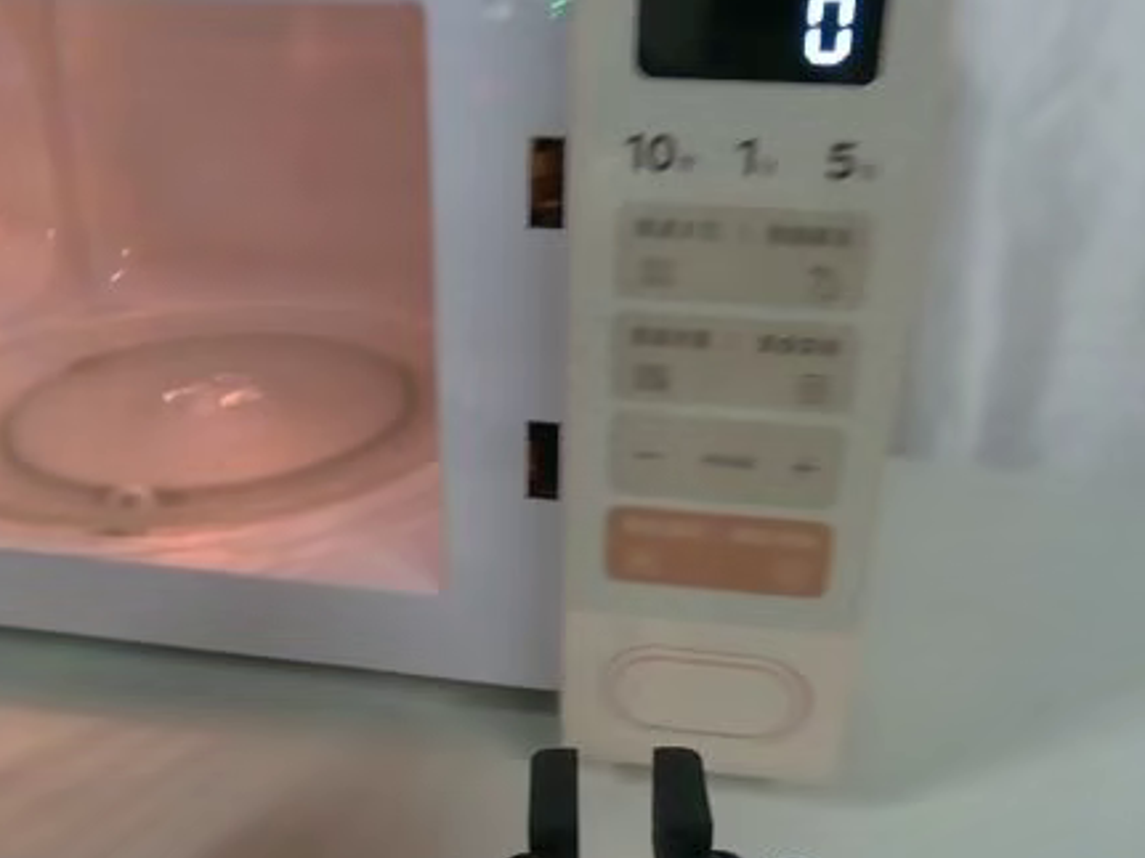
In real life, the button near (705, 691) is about 55 mm long.
